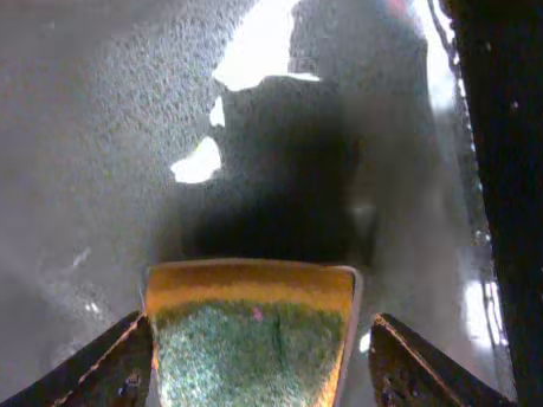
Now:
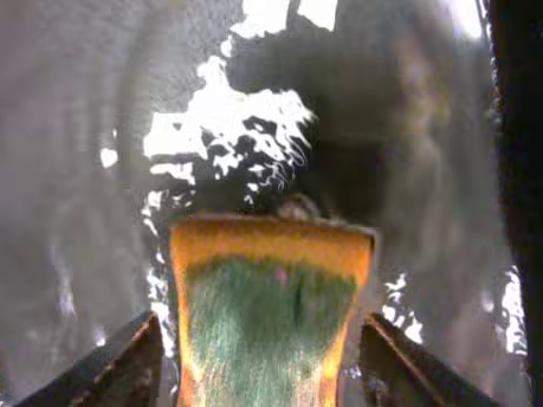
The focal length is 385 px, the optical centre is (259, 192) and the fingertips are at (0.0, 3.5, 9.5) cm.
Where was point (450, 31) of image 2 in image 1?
[427, 105]
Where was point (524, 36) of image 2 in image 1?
[494, 114]
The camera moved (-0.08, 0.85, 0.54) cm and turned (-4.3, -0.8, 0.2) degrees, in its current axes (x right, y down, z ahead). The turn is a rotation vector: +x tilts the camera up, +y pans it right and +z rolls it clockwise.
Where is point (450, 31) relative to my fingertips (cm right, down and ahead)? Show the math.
In image 1: (427, 105)
Lens distortion: small
Corrected for the turn = (427, 105) rotated by (4.3, 0.8, -0.2) degrees = (437, 73)
Disparity in y = 73 - 31 = 42 px
Pixels from centre = 73 - 192 = -119 px
Depth = (focal length * move down - pixels from centre * move ahead) / disparity = (385 * 0.85 - (-119) * 0.54) / 42 = (327.25 - (-64.26)) / 42 = 391.51 / 42 = 9.3 cm
Right of the camera = (x - centre x) * depth / focal length = (450 - 259) * 9.3 / 385 = 4.6 cm
Down from the camera = (y - centre y) * depth / focal length = (31 - 192) * 9.3 / 385 = -3.9 cm
From the fingertips = (right, down, depth) - fingertips = (4.6, -3.9, 9.3) - (0.0, 3.5, 9.5) = (4.6, -7.4, -0.2) cm
If I closed now, would that point be between the fingertips? no
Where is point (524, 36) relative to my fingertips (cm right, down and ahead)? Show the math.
In image 1: (494, 114)
Lens distortion: small
Corrected for the turn = (494, 114) rotated by (4.3, 0.8, -0.2) degrees = (506, 82)
Disparity in y = 82 - 36 = 46 px
Pixels from centre = 82 - 192 = -110 px
Depth = (focal length * move down - pixels from centre * move ahead) / disparity = (385 * 0.85 - (-110) * 0.54) / 46 = (327.25 - (-59.4)) / 46 = 386.65 / 46 = 8.4 cm
Right of the camera ~ 5.9 cm
Down from the camera ~ -3.5 cm
From the fingertips = (right, down, depth) - fingertips = (5.9, -3.5, 8.4) - (0.0, 3.5, 9.5) = (5.9, -7.0, -1.1) cm
If I closed now, would that point be between the fingertips? no
